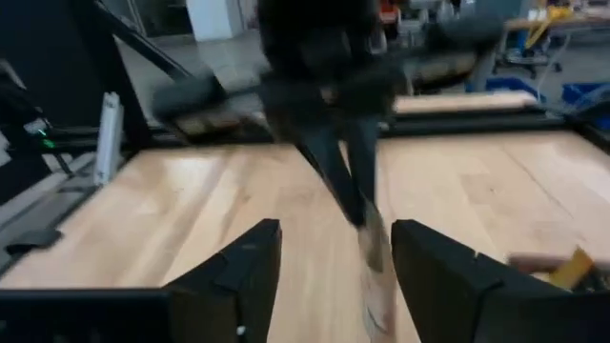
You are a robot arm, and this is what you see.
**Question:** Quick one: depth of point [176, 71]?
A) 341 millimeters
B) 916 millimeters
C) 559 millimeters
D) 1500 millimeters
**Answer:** C) 559 millimeters

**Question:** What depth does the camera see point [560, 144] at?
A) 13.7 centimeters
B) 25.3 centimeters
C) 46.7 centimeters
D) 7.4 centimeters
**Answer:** C) 46.7 centimeters

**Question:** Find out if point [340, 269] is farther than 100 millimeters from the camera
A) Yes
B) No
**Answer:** A) Yes

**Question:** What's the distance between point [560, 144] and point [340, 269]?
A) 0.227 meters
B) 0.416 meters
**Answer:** B) 0.416 meters

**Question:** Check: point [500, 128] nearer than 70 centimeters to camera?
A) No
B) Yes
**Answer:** B) Yes

